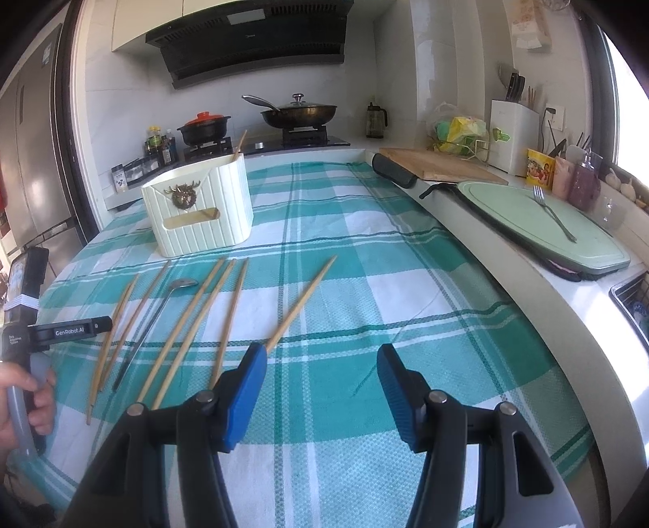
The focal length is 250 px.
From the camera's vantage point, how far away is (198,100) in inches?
37.87

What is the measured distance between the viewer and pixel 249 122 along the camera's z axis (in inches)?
43.26

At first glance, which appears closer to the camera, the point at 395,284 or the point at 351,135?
the point at 395,284

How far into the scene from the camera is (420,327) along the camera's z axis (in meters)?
0.218

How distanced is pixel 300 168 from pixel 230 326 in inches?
25.38

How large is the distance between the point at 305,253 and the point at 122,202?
894 millimetres

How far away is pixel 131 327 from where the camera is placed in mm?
230

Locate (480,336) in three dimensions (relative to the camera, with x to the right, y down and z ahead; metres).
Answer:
(0.152, 0.053, 0.199)

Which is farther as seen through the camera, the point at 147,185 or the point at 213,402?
the point at 147,185

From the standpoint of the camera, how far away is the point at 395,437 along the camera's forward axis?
140 mm

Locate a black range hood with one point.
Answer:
(252, 45)

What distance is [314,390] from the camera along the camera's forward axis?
177 millimetres

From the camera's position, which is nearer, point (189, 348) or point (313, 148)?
point (189, 348)

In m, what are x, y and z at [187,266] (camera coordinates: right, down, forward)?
(-0.194, -0.022, 0.327)

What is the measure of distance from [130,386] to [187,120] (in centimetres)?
140.9

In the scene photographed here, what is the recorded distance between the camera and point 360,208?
0.437 m

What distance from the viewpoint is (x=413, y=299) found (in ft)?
0.813

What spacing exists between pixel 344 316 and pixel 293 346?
0.057m
